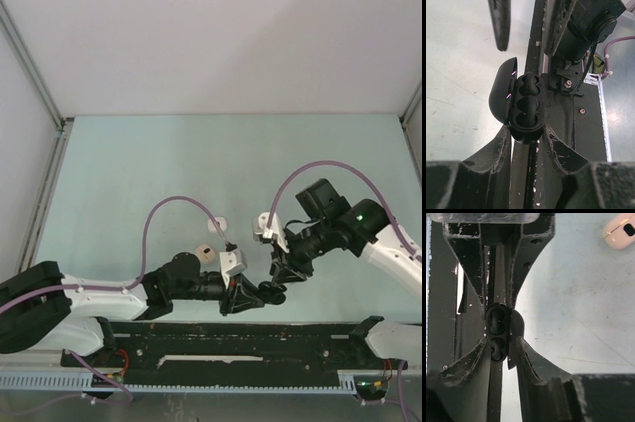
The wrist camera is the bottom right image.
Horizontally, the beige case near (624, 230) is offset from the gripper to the right.
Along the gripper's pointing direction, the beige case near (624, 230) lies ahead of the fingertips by 18.6 cm.
